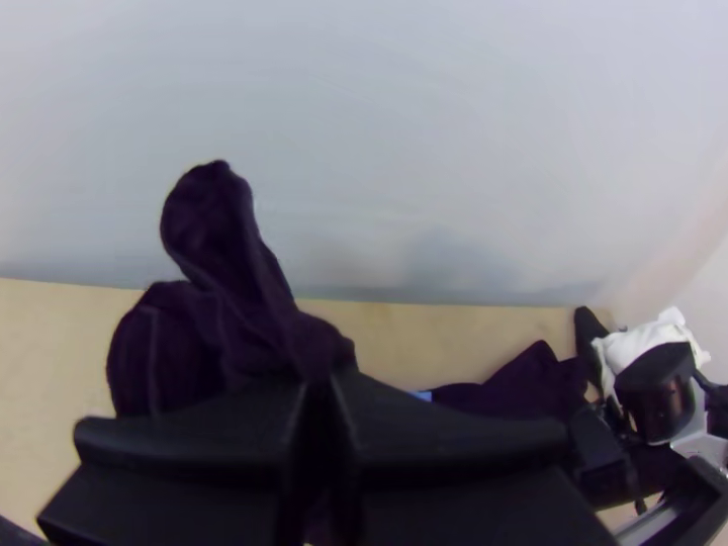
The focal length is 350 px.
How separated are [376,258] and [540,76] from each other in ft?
0.990

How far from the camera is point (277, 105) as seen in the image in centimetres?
26.9

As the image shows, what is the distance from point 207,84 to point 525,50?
30.3 centimetres

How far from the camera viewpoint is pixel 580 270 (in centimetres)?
65.6

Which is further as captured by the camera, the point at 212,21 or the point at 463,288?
the point at 463,288

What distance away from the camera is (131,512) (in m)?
0.028

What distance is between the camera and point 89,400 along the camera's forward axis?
0.766ft

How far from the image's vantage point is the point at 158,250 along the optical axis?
336 mm

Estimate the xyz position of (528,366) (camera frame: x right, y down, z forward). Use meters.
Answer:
(0.218, 0.119, 0.409)

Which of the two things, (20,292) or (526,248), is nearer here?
(20,292)

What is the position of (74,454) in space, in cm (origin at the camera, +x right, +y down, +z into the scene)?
(-24.9, 16.3, 19.5)

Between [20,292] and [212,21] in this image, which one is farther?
[20,292]

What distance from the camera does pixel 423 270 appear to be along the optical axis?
49.1cm

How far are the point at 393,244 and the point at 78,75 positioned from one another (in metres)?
0.391

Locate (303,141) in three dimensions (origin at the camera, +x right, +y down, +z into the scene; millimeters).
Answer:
(-53, -122, 302)

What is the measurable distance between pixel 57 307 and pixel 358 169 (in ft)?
1.202

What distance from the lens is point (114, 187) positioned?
26.7cm

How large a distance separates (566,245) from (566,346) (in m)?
0.179

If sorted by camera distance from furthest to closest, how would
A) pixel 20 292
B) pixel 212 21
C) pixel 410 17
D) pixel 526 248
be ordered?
pixel 526 248 → pixel 20 292 → pixel 410 17 → pixel 212 21

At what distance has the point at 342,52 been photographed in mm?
247

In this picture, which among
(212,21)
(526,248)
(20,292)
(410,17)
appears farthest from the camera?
(526,248)

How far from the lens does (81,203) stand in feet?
0.860

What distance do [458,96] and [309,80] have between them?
14.5cm
